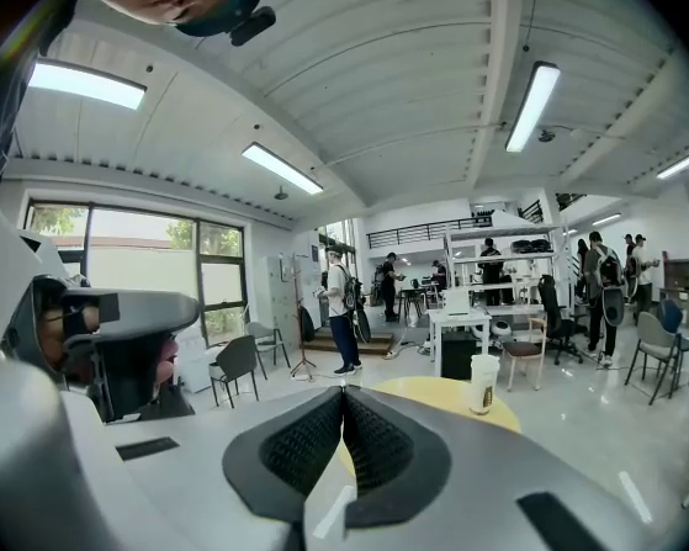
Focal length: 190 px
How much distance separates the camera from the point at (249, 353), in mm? About 1680 millimeters from the camera.
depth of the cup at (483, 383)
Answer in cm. Maybe 41.7 centimeters.
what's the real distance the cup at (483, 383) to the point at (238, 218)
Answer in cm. Somewhere around 386.1 centimeters.
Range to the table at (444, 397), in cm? 56.6 centimeters, roughly.
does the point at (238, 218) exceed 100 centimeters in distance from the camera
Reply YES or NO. YES
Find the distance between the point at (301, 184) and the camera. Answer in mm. I'd estimate 2256 millimeters.
